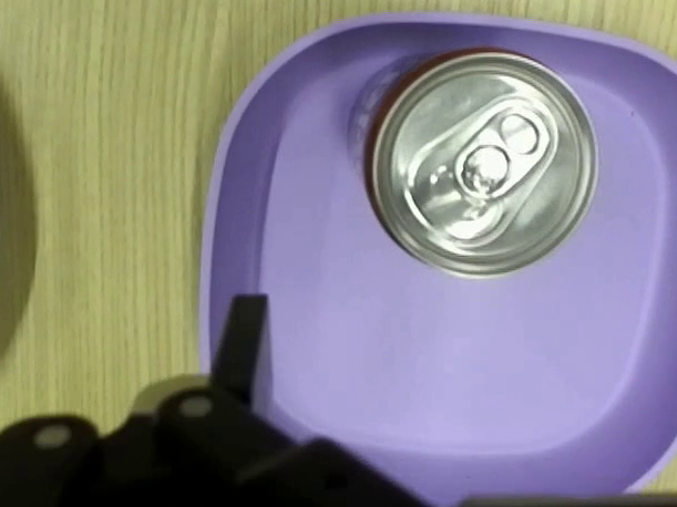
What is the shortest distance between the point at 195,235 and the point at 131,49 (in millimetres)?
71

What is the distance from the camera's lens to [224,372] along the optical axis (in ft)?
0.42

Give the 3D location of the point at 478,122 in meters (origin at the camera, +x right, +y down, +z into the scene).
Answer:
(0.035, -0.033, 0.202)

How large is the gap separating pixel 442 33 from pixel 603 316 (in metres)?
0.12

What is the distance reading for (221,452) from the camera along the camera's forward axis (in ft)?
0.35

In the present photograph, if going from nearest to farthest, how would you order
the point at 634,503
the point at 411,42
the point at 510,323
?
the point at 634,503 < the point at 411,42 < the point at 510,323

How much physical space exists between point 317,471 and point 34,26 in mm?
243

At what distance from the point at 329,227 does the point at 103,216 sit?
0.277ft

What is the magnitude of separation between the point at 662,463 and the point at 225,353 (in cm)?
22.5

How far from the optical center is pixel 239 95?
0.968 ft

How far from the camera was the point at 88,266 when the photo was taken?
1.007 ft

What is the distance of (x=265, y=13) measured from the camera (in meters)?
0.29

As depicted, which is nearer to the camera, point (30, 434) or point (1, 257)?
point (30, 434)

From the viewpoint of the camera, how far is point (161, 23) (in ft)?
0.94

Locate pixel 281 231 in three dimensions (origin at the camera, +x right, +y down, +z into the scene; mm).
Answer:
(-21, -8, 303)

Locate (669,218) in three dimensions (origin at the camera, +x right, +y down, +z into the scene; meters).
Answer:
(0.124, -0.013, 0.304)

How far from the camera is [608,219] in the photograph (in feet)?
1.01

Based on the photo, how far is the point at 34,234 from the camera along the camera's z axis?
0.997ft

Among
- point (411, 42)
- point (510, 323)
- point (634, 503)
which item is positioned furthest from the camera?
point (510, 323)

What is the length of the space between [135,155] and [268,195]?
5.1 centimetres

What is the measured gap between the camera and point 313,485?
9.2 centimetres

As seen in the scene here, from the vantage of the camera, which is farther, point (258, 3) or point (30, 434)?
point (258, 3)
